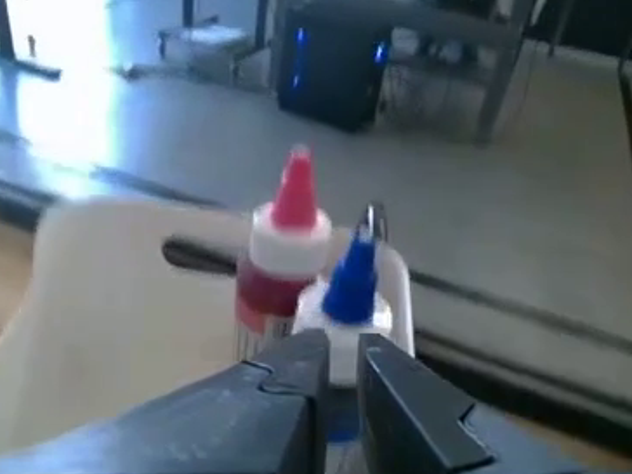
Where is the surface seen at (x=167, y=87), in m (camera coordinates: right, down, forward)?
(-0.772, -0.772, 2.918)

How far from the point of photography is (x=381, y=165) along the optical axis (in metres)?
2.455

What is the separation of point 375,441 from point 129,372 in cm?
16.8

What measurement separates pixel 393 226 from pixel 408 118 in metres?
1.083

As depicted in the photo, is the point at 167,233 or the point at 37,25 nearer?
the point at 167,233

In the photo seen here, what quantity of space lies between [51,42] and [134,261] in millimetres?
3473

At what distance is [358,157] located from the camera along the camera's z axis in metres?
2.495

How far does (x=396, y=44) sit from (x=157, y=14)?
74.69 inches

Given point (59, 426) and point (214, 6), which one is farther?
point (214, 6)

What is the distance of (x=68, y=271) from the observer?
0.698ft

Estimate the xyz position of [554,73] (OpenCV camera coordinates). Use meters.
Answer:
(1.608, -1.098, 3.901)

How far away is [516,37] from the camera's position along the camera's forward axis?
261.1 centimetres

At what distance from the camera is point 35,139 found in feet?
7.401

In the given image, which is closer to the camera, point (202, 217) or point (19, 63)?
point (202, 217)

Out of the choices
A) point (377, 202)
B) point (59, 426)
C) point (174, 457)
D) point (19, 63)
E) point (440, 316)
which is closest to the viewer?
point (174, 457)

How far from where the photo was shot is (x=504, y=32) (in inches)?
103.08

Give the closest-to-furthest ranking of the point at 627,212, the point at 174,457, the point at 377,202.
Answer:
the point at 174,457 < the point at 377,202 < the point at 627,212

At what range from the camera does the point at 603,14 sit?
12.422ft

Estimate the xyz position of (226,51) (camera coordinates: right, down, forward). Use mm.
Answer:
(-492, -1013, 3098)

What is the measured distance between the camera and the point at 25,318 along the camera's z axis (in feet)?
0.664

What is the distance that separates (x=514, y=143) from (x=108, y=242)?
2.893m

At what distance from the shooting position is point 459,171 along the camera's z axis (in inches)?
99.19

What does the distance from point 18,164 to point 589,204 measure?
7.523 ft
